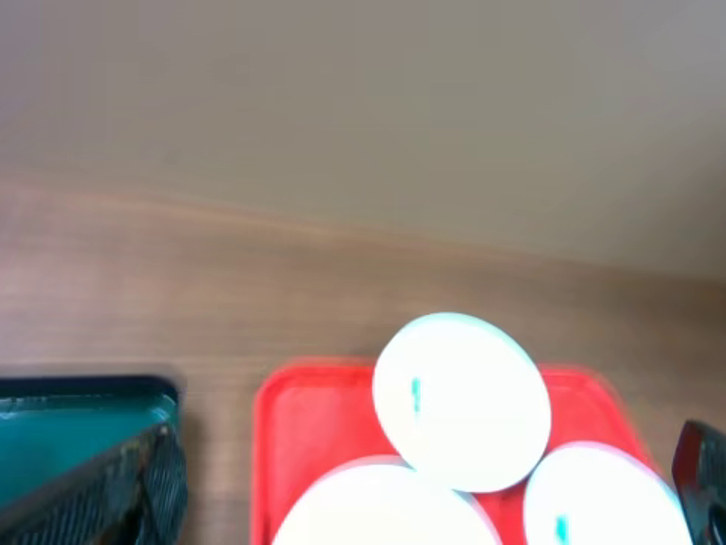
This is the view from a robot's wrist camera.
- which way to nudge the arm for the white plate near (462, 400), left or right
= right
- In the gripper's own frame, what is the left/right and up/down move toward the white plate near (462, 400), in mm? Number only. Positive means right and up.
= (33, -273)
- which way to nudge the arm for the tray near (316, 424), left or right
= left
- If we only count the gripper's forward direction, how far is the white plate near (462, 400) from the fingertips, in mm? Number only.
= 333
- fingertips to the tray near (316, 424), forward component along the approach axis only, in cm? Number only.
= 27.1
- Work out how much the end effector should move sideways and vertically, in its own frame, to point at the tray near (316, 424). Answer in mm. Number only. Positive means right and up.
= (-103, -249)
